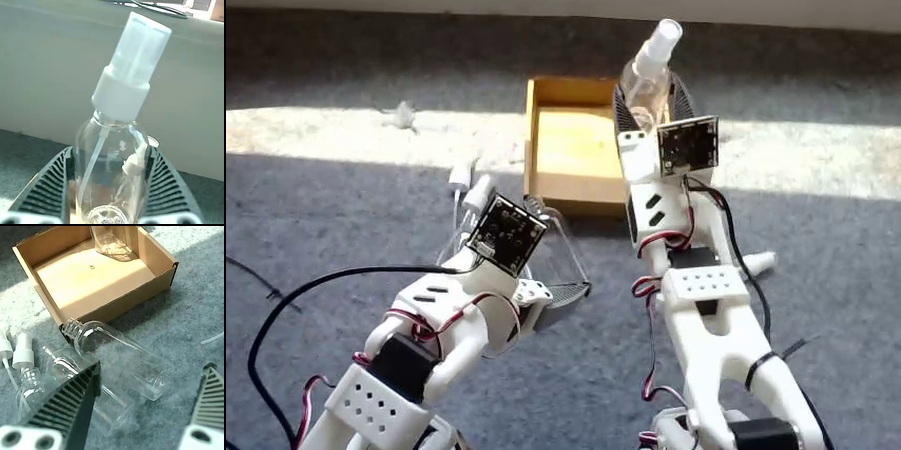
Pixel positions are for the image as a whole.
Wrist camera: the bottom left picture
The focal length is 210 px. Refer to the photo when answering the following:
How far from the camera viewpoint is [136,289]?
0.750 ft

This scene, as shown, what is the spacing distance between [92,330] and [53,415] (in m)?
0.12

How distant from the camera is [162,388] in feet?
0.72

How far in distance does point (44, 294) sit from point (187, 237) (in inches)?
8.81

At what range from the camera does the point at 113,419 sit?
0.21 metres

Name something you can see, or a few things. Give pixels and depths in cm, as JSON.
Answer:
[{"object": "standing bottle", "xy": [111, 242], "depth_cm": 31.5}]

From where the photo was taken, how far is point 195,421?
0.08 meters

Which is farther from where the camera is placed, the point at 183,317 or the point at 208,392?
the point at 183,317

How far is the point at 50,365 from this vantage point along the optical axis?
0.781 feet

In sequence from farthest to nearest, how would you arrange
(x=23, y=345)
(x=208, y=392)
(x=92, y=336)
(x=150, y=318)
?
(x=150, y=318), (x=23, y=345), (x=92, y=336), (x=208, y=392)

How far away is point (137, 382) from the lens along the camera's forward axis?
8.83 inches

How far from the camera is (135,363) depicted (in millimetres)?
233

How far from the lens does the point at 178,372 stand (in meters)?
0.23

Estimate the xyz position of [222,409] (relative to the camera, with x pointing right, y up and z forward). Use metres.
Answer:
(0.045, -0.029, 0.086)

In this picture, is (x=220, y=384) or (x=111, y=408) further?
(x=111, y=408)

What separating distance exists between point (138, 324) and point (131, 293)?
0.04 meters

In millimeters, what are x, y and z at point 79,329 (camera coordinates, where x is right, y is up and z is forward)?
(-31, 8, 200)

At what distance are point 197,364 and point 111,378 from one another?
9.3 centimetres
